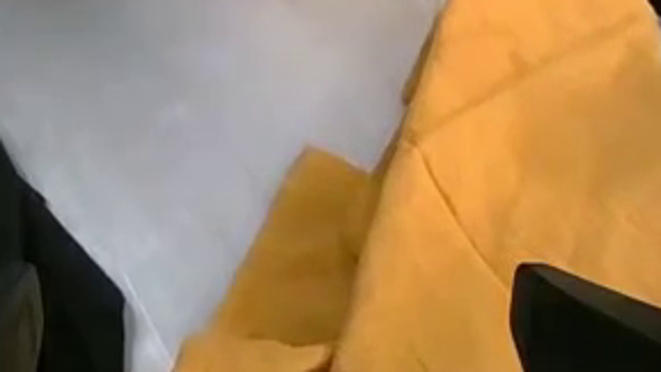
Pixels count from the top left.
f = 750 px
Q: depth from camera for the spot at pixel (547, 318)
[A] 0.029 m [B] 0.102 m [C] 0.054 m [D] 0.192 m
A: [B] 0.102 m
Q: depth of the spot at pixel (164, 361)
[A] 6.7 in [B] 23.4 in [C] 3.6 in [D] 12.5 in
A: [D] 12.5 in
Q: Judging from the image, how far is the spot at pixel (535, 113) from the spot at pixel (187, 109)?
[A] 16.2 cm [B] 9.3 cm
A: [A] 16.2 cm
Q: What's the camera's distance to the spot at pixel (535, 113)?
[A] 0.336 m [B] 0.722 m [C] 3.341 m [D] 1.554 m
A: [A] 0.336 m
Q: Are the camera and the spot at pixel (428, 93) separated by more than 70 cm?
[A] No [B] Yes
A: [A] No
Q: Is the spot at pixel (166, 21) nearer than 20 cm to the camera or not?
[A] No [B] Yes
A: [A] No
